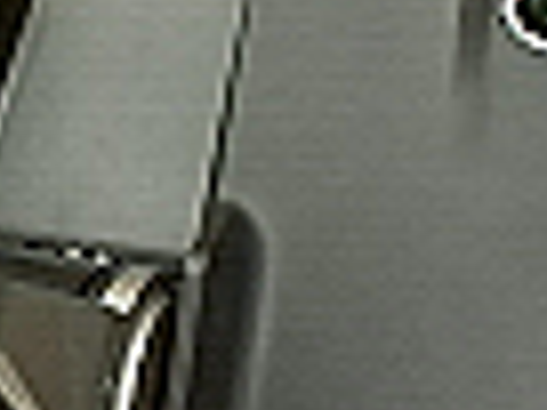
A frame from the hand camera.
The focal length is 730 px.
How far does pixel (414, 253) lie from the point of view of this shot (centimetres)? About 42.0 centimetres.
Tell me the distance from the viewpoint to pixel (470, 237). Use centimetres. About 42.0 centimetres.
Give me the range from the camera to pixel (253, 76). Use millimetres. About 452 millimetres.
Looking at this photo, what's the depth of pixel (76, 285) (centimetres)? About 34.8 centimetres.
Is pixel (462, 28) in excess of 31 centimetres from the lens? Yes.
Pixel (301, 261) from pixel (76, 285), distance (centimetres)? About 13.2 centimetres.
